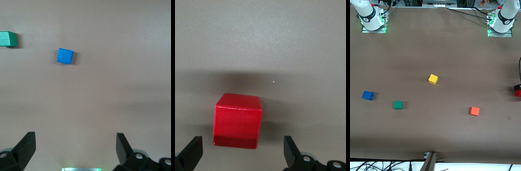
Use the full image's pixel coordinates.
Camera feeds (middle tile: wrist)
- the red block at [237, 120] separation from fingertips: 3.2 centimeters.
